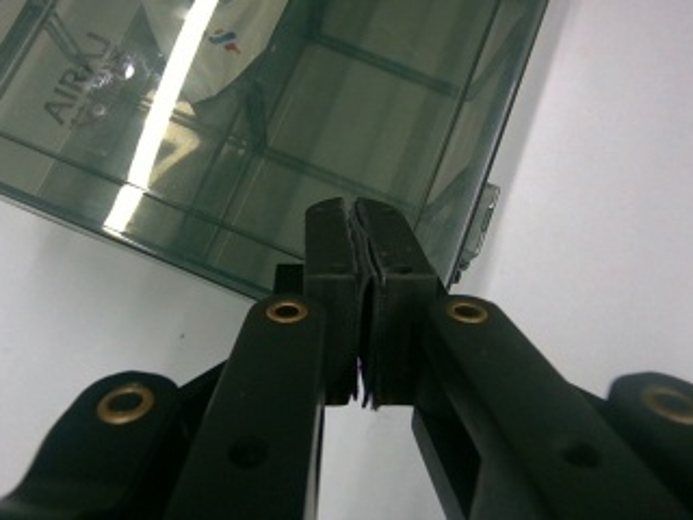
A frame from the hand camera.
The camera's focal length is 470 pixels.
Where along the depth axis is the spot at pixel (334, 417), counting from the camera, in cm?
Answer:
Close to 15 cm.
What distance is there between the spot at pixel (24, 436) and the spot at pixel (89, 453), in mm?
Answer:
Around 115 mm.
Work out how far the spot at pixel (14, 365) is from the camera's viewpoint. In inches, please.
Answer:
It's 6 in away.
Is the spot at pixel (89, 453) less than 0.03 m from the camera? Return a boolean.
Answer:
false
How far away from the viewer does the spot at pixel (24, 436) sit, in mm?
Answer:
The camera is 137 mm from the spot at pixel (24, 436).
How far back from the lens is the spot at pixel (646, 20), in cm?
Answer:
The camera is 19 cm from the spot at pixel (646, 20).
